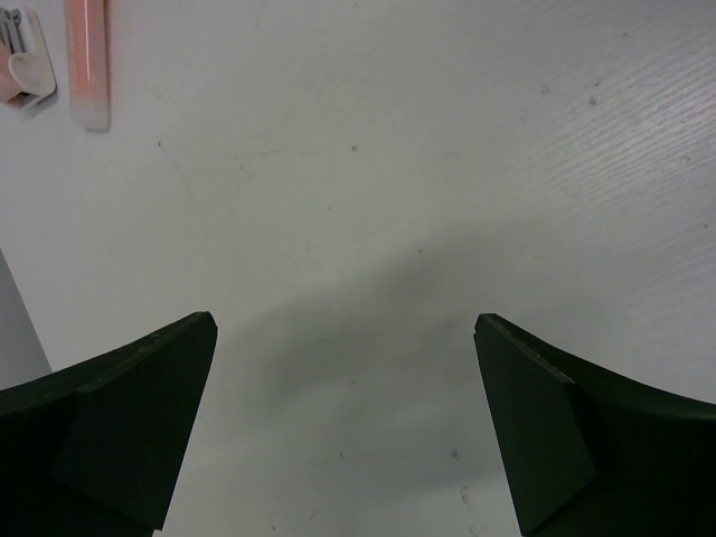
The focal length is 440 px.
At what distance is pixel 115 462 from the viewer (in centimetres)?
9.1

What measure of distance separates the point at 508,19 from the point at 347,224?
0.109m

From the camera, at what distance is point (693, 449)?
2.09 inches

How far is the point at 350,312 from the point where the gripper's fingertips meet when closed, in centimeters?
6.9

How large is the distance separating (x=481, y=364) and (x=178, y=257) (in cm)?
19.1

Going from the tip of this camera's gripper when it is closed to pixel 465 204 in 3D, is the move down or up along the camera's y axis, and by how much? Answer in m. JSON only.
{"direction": "up", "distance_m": 0.047}

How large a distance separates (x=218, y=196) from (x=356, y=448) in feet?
0.507

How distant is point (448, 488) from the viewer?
210 millimetres

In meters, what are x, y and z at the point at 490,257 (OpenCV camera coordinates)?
(0.056, -0.007, 0.189)

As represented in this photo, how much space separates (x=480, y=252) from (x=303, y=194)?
0.091 meters

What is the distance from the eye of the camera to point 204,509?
0.910 feet

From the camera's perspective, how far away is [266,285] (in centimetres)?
23.6

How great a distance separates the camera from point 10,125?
303mm

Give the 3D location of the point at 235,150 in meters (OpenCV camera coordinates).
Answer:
(-0.067, -0.066, 0.233)

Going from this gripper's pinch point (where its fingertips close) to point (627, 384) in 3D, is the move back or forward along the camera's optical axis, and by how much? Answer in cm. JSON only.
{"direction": "back", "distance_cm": 6.4}

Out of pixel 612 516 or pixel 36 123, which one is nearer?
pixel 612 516

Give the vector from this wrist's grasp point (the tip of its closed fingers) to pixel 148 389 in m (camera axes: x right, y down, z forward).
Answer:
(-0.045, 0.011, -0.045)

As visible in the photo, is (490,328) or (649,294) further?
(649,294)

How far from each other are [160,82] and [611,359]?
26.9cm

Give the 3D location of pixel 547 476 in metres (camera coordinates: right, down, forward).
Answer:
(0.040, 0.044, 0.094)

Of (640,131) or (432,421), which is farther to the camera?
(432,421)

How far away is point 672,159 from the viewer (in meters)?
0.159

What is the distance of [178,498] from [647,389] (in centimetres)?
29.6

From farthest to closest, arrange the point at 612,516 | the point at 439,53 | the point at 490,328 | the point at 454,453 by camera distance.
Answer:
1. the point at 454,453
2. the point at 439,53
3. the point at 490,328
4. the point at 612,516

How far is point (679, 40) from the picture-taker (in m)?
0.154

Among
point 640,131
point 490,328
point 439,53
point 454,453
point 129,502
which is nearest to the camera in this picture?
point 129,502

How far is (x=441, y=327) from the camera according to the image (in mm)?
201
